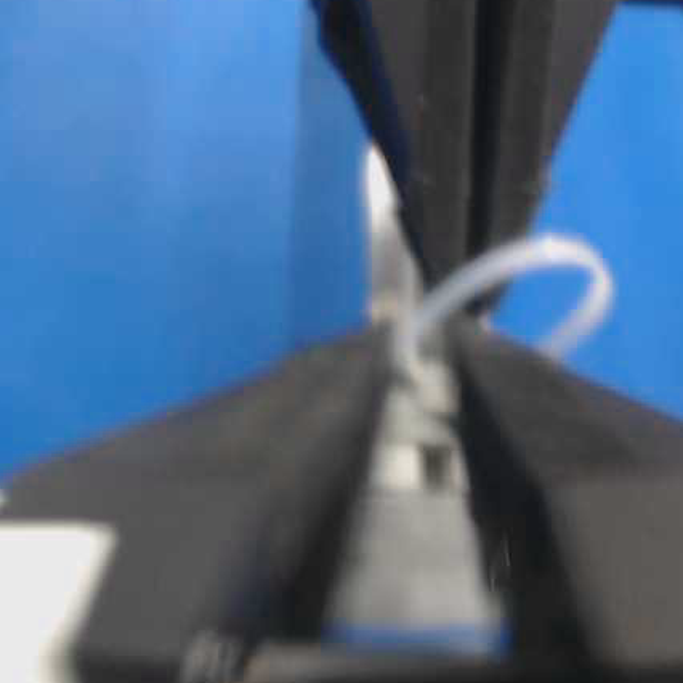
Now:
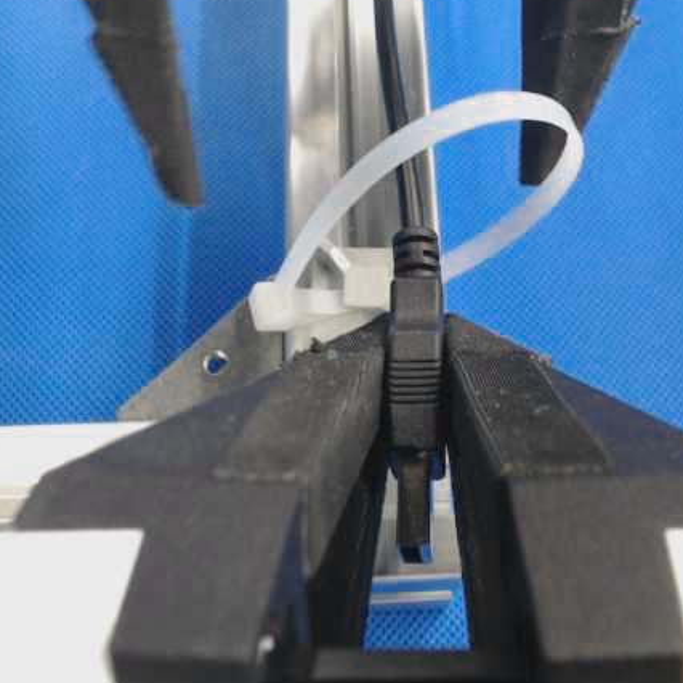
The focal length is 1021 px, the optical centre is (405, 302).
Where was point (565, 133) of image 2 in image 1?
[591, 270]
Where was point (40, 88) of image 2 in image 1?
[161, 236]
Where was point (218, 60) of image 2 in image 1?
[305, 218]
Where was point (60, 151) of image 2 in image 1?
[176, 286]
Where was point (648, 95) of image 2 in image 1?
[657, 256]
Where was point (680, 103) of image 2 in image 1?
out of view
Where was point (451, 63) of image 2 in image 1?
hidden
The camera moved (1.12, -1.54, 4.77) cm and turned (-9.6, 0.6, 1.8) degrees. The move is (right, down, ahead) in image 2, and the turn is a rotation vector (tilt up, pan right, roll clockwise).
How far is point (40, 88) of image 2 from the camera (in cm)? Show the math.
In image 1: (161, 236)
Lens distortion: small
Without the rotation = (161, 236) rotated by (9.6, -0.6, -1.8) degrees = (139, 68)
Parallax in x = 139 − 40 = 99 px
Pixels from centre = 139 − 405 = -266 px
Depth = (focal length × move right − pixels from centre × move ahead) / parallax = (1021 × 1.12 − (-266) × 4.77) / 99 = (1143.52 − (-1268.82)) / 99 = 2412.34 / 99 = 24.4 cm
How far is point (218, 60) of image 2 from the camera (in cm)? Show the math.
In image 1: (305, 218)
Lens distortion: small
Without the rotation = (305, 218) rotated by (9.6, -0.6, -1.8) degrees = (286, 45)
Parallax in x = 286 − 218 = 68 px
Pixels from centre = 286 − 405 = -119 px
Depth = (focal length × move right − pixels from centre × move ahead) / parallax = (1021 × 1.12 − (-119) × 4.77) / 68 = (1143.52 − (-567.63)) / 68 = 1711.15 / 68 = 25.2 cm
